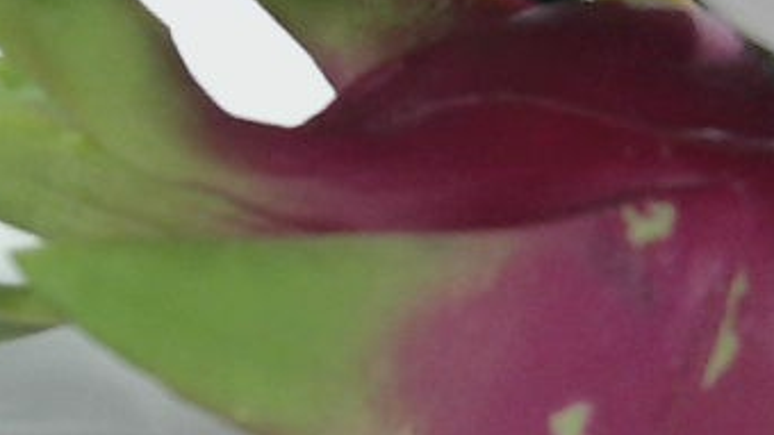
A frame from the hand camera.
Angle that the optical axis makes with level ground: 19 degrees
